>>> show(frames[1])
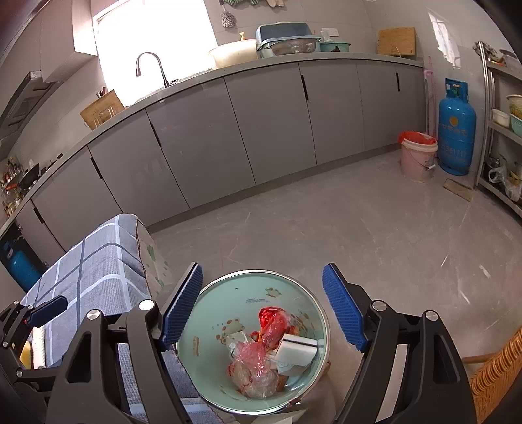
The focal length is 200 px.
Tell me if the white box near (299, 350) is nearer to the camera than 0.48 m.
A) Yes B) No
A) Yes
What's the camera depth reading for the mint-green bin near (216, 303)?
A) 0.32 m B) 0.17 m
A) 0.32 m
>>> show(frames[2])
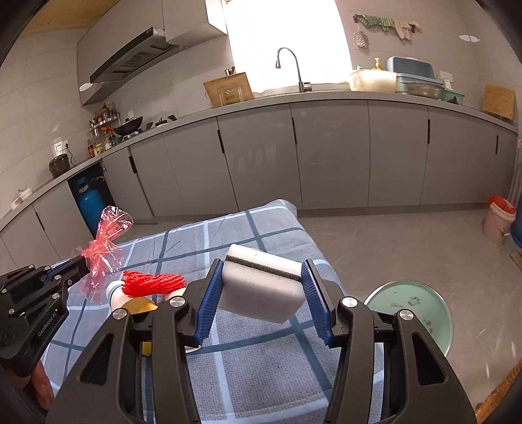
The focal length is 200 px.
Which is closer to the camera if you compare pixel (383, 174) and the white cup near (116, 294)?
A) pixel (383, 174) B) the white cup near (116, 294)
B) the white cup near (116, 294)
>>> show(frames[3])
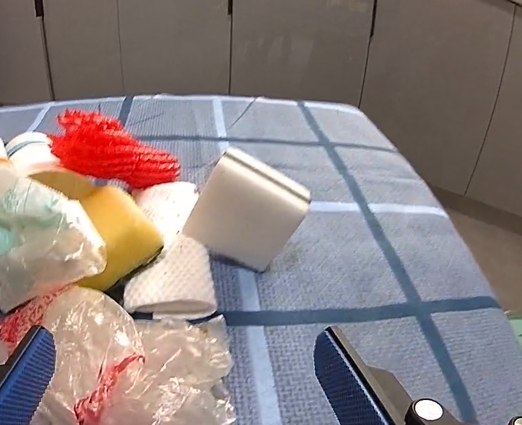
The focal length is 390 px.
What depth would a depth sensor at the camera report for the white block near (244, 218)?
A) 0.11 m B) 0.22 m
B) 0.22 m
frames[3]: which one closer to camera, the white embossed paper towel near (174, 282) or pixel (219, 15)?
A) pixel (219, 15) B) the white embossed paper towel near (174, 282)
B) the white embossed paper towel near (174, 282)
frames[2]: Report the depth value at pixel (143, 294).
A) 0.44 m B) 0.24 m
B) 0.24 m
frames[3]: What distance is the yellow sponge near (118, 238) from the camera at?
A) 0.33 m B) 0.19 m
B) 0.19 m
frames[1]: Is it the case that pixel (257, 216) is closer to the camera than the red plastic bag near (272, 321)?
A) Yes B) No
B) No
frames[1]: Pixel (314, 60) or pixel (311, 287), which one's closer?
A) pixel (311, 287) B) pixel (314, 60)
A) pixel (311, 287)
